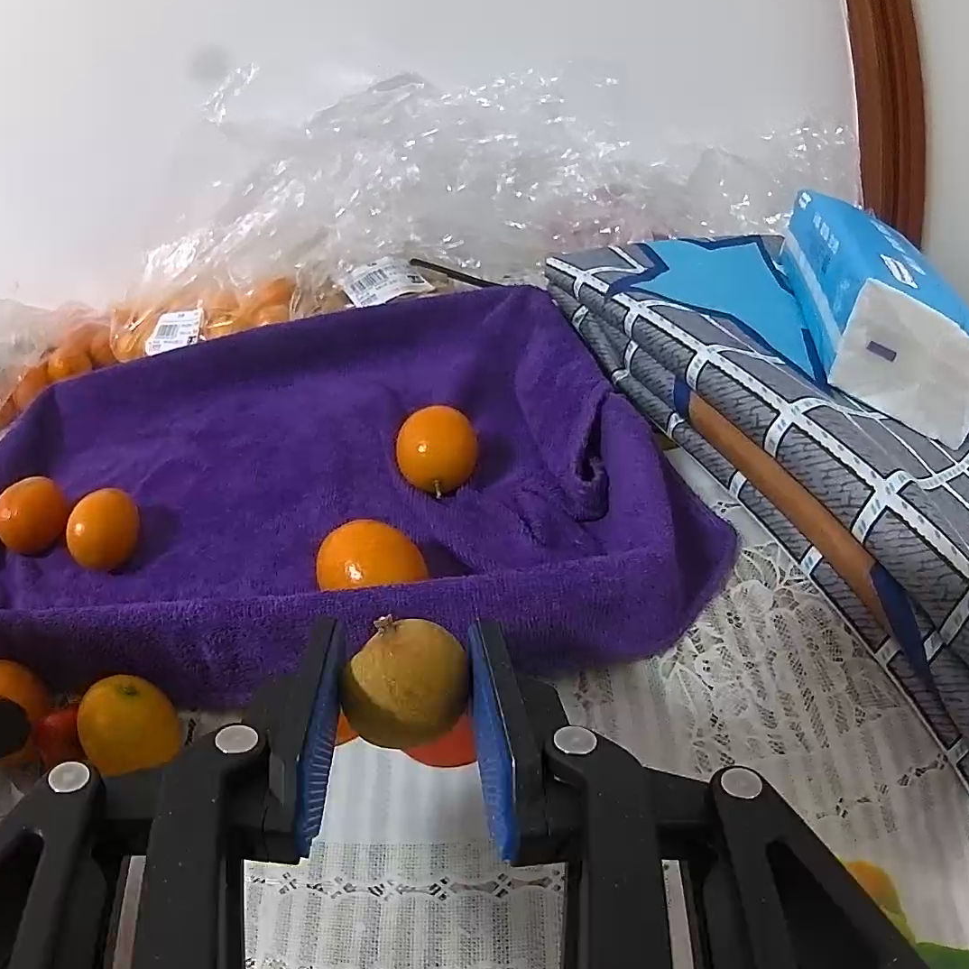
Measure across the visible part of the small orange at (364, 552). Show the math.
Real size: about 3.1 cm
Edges: (317, 557), (417, 547)
Size in pixels = sqrt((417 - 317)^2 + (557 - 547)^2) = 100 px
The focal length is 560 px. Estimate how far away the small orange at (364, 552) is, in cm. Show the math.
Depth = focal length * real size / size in pixels = 560 * 3.1 / 100 = 17.4 cm
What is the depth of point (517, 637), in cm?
14.1
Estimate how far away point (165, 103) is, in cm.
35.7
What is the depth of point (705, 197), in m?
0.352
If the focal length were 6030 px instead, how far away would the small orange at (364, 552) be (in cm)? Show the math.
Depth = focal length * real size / size in pixels = 6030 * 3.1 / 100 = 186.9 cm
